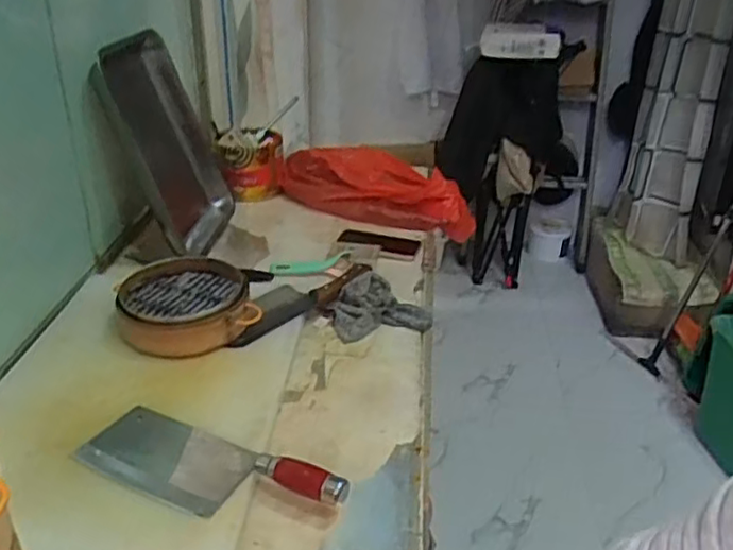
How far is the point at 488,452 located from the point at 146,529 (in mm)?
1302

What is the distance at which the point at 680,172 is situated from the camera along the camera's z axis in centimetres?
232.2

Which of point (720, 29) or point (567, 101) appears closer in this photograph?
point (720, 29)

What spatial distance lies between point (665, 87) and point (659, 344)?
0.784 meters

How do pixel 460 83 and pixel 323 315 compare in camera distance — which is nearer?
pixel 323 315

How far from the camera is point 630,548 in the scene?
0.329 meters

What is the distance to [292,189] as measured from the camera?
1431mm

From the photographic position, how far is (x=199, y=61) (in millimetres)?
1656

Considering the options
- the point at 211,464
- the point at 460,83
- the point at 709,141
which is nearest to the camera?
the point at 211,464

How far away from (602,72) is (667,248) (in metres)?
0.671

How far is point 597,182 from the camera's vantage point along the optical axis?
2.514 m

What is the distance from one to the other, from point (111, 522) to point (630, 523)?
4.466 feet

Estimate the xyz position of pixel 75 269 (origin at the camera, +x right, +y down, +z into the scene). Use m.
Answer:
(-0.475, -0.010, 1.173)

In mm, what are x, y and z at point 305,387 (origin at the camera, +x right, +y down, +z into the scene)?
(-77, 142, 908)

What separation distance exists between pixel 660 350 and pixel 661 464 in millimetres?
457

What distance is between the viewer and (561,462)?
6.004 feet

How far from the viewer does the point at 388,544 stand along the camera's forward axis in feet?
2.316

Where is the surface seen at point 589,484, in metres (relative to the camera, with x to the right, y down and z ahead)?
(0.549, 0.518, 1.771)

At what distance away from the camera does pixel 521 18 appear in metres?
2.059

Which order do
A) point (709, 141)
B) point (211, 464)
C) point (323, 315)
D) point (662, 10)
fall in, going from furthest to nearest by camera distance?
point (709, 141) > point (662, 10) > point (323, 315) > point (211, 464)

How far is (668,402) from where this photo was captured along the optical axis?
6.703 feet

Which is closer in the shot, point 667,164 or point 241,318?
point 241,318

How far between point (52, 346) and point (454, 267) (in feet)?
6.454
